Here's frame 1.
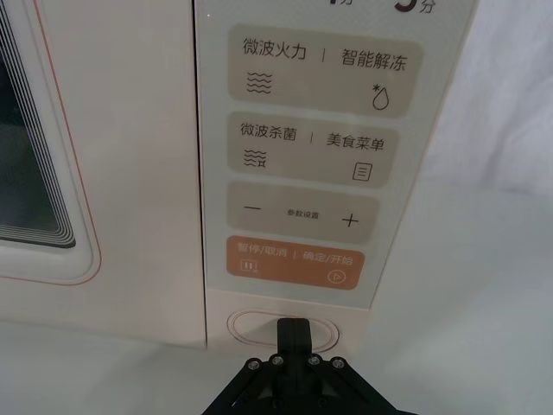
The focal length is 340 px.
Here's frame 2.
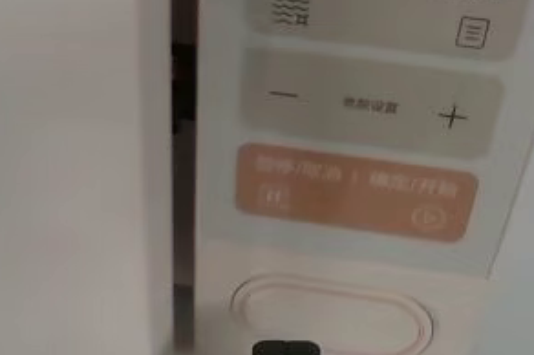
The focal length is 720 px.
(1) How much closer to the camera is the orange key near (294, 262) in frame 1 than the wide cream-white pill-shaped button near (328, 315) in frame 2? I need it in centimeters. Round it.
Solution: 6
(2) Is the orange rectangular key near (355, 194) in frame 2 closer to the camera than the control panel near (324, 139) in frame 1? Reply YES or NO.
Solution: NO
